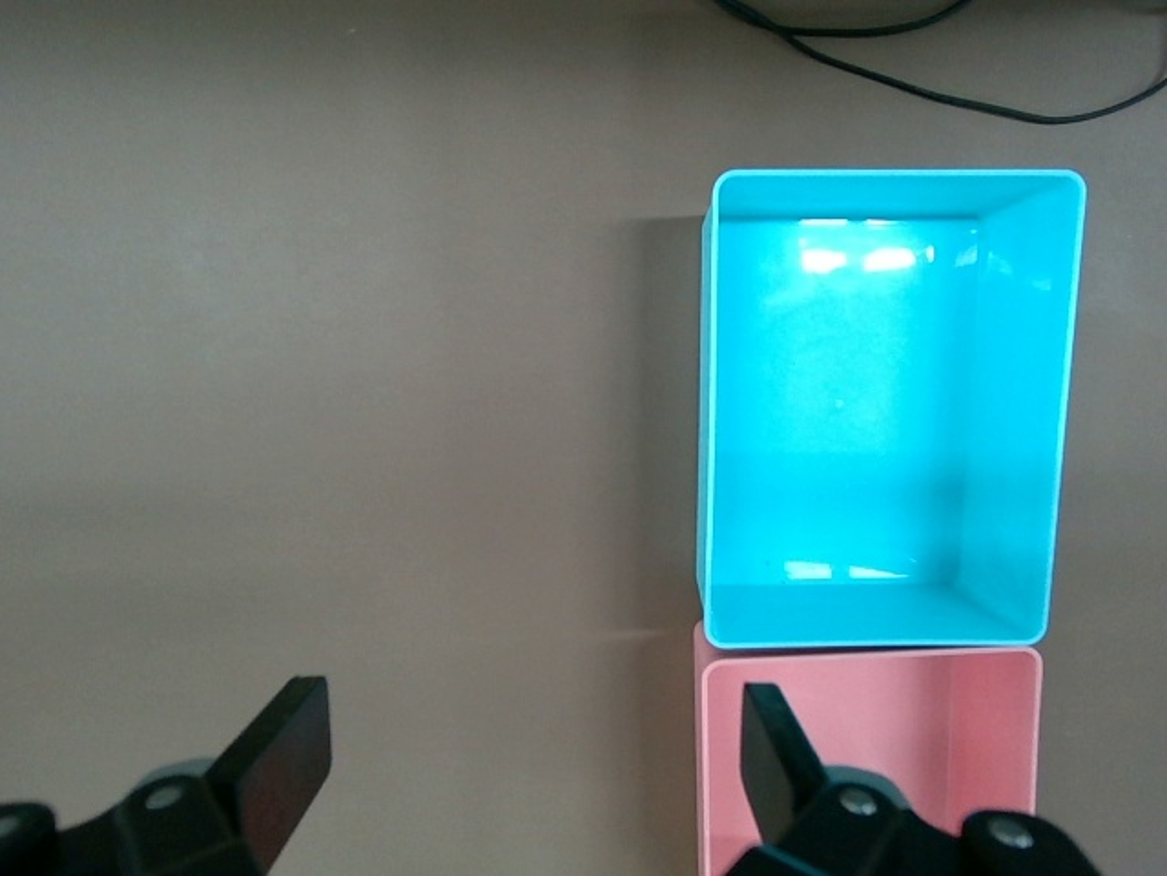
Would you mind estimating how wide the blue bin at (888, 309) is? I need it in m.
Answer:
0.244
